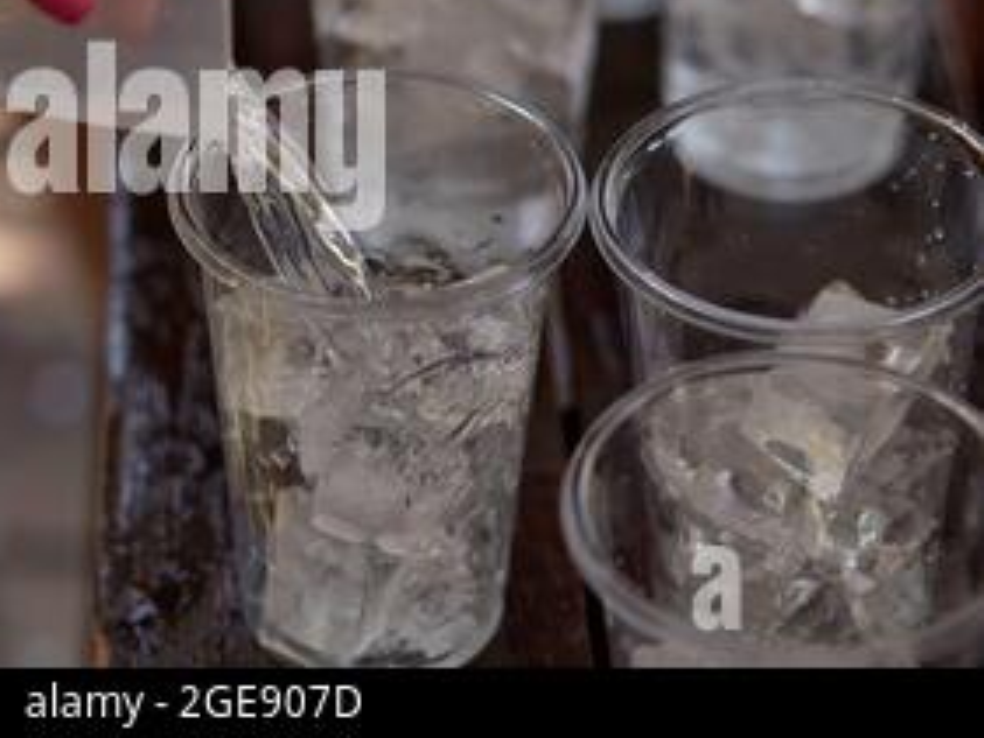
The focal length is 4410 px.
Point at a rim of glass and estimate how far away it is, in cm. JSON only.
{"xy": [425, 299], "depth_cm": 100.3}
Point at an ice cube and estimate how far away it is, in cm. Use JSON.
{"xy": [831, 403], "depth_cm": 99.8}
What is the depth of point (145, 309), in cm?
120.3
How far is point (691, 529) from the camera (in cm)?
101.0
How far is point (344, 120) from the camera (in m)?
1.084
